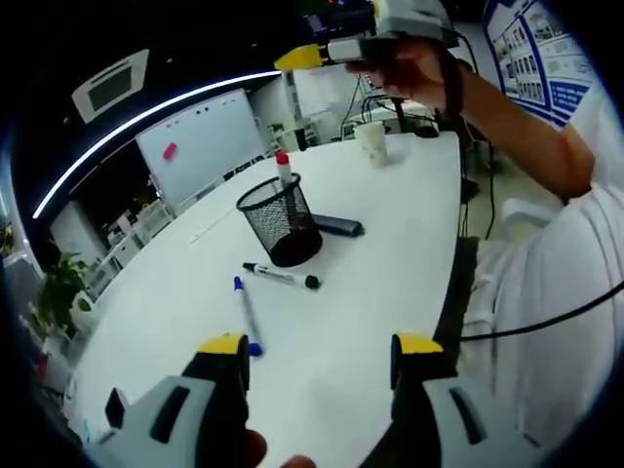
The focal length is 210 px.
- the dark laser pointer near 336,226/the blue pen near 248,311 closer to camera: The blue pen
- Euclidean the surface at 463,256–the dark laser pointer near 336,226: 22.2 cm
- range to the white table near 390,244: 23.9 cm
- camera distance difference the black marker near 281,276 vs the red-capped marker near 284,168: 3.3 cm
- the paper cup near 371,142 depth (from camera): 42.0 cm
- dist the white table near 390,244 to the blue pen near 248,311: 18.8 cm
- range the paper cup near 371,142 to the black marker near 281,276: 35.5 cm
